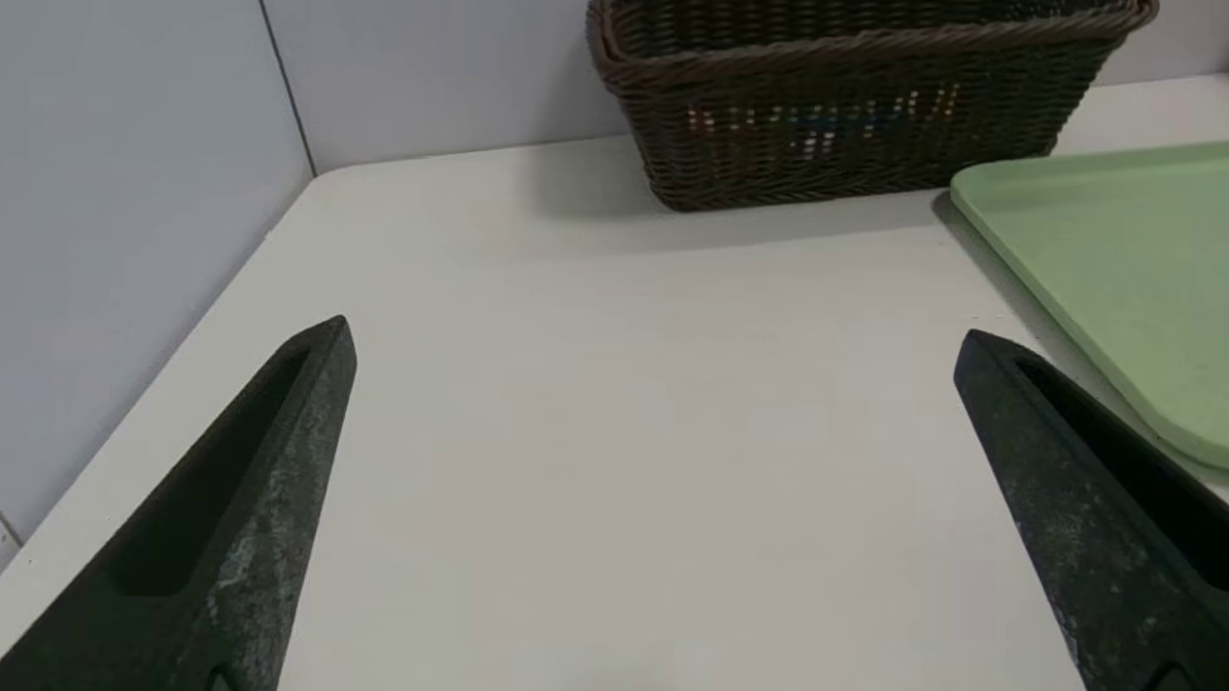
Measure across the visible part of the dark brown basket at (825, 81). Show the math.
Real span ≈ 25.5 cm
Edge pixels: (620, 104), (1118, 45)
Apparent span = √((1118 − 620)² + (104 − 45)²) = 501 px
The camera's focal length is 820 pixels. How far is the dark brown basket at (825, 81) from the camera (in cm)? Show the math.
Distance from the camera = focal length × real span / apparent span = 820 × 25.5 / 501 = 41.7 cm
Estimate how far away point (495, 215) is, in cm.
53.0
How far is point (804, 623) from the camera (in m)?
0.243
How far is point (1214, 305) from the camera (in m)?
0.348
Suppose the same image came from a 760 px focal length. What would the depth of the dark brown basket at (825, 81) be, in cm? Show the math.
Distance from the camera = focal length × real span / apparent span = 760 × 25.5 / 501 = 38.7 cm
